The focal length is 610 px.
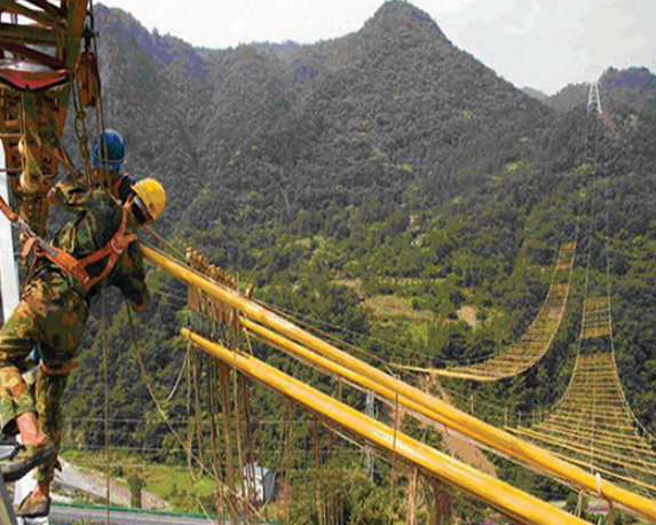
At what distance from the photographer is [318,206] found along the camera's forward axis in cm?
5615

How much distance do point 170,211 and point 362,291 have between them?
23365 millimetres

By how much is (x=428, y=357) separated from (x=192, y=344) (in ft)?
89.9

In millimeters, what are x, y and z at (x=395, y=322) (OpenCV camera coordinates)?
(4062, 3615, 36937)

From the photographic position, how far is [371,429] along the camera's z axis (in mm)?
3638

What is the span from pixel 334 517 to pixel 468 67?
79340 mm

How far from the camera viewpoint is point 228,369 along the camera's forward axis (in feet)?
15.1

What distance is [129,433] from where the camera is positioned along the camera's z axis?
33.3 meters

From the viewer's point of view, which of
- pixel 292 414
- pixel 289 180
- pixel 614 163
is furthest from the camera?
pixel 289 180

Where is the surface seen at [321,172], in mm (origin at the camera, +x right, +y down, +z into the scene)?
(-694, -9048, 61861)

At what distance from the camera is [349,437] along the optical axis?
3.98 metres

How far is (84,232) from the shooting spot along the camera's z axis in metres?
3.48

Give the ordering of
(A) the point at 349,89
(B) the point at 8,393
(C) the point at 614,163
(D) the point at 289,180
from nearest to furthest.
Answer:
(B) the point at 8,393, (C) the point at 614,163, (D) the point at 289,180, (A) the point at 349,89

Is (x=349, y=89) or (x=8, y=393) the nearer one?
(x=8, y=393)

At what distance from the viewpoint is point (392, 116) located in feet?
237

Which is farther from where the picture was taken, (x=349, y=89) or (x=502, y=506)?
(x=349, y=89)

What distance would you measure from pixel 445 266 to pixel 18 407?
1606 inches

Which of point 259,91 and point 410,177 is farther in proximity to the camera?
point 259,91

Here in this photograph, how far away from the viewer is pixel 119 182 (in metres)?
3.93

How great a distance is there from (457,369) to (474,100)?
4995cm

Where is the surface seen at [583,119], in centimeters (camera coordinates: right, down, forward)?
(2127, -1187, 5132)

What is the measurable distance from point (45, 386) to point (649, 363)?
30.8 m

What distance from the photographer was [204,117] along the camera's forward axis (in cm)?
7647
